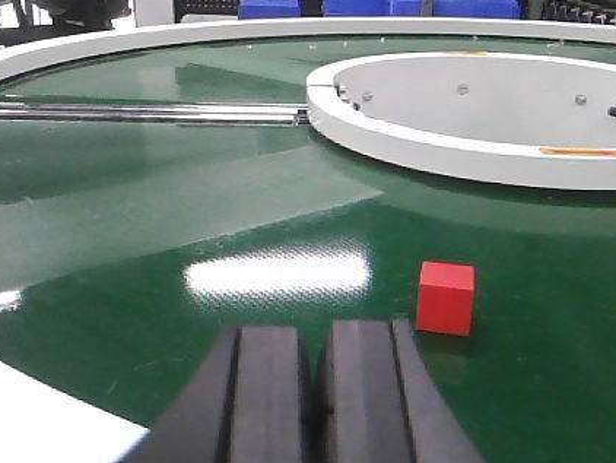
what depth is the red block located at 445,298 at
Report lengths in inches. 18.6in
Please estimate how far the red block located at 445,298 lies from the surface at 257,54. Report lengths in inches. 43.1in
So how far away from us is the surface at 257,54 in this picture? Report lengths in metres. 1.468m
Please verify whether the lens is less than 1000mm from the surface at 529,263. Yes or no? Yes
